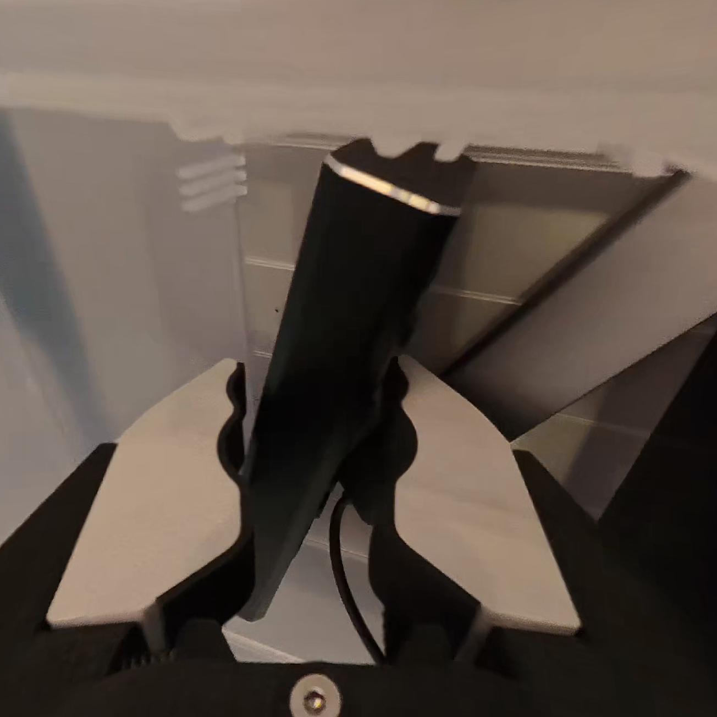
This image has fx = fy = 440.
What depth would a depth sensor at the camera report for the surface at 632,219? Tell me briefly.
Looks like 10.6 cm.

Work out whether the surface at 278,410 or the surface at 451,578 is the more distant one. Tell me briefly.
My answer is the surface at 278,410.

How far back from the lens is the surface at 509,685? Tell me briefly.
It's roughly 5.0 cm from the lens.

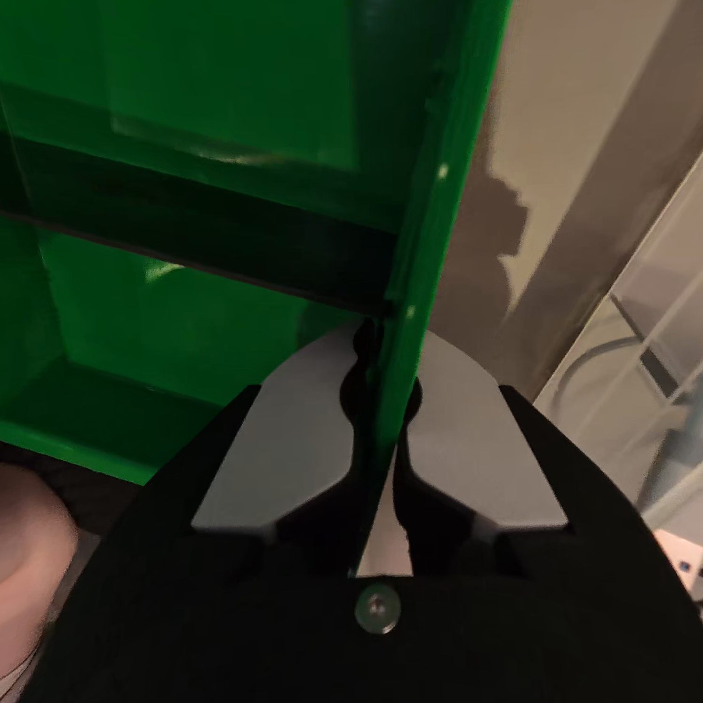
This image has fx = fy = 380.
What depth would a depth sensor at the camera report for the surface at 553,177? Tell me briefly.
Looks like 13.3 cm.

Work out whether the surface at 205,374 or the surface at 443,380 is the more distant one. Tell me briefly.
My answer is the surface at 205,374.

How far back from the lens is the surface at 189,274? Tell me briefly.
It's roughly 19.3 cm from the lens.

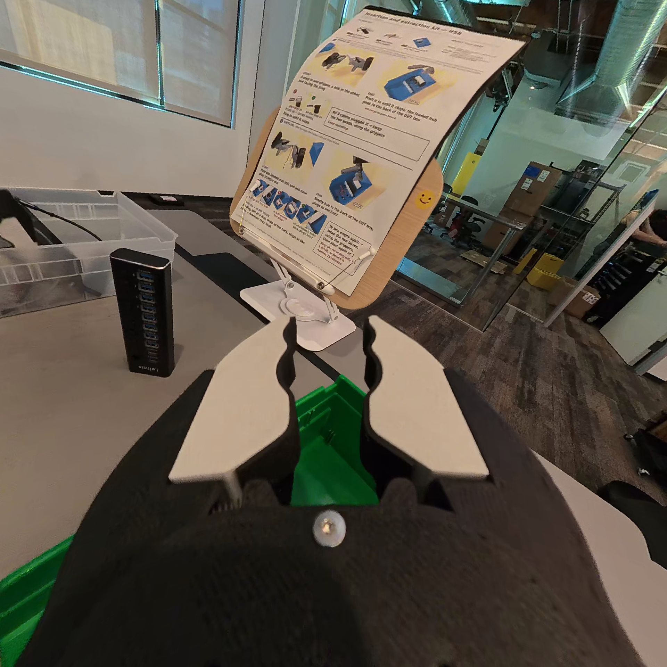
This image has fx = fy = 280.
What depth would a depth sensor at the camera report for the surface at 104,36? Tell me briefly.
Looks like 200.2 cm.

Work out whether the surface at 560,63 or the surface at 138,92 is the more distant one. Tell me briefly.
My answer is the surface at 560,63.

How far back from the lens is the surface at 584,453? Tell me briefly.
It's roughly 165.6 cm from the lens.

